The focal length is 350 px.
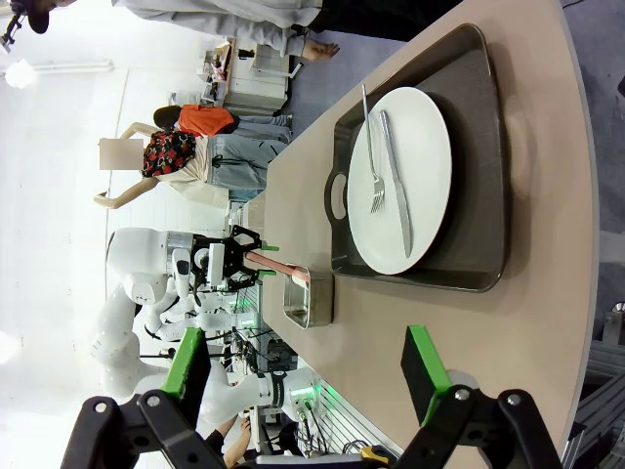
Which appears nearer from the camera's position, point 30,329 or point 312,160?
point 312,160

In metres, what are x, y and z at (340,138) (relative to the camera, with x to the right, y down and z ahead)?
(0.050, -0.193, 0.645)

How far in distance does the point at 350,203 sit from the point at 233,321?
6.166ft

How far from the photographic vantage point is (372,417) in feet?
1.718

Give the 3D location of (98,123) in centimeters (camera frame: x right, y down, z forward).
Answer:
(-318.4, -173.7, 436.6)

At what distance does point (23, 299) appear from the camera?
12.619 feet

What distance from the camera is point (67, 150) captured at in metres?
4.173

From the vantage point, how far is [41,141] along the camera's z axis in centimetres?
397.1

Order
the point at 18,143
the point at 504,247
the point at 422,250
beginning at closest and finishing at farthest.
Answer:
the point at 504,247 < the point at 422,250 < the point at 18,143

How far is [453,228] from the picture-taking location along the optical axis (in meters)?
0.386

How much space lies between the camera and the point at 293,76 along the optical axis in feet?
13.902

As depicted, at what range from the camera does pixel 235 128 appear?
4.139 metres

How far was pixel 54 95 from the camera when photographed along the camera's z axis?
13.184ft

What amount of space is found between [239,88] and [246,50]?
1.854 ft

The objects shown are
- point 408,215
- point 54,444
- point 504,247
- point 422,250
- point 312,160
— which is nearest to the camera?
point 504,247

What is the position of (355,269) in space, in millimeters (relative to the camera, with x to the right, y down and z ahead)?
(71, 47, 591)

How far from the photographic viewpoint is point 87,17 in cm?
339.4

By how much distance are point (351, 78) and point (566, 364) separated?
2.857 meters

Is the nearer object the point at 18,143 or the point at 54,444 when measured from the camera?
the point at 54,444

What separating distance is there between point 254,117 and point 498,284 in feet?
15.191

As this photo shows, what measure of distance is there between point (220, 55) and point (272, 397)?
4.417 m

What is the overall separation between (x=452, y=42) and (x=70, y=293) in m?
5.405

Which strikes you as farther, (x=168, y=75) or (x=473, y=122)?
(x=168, y=75)
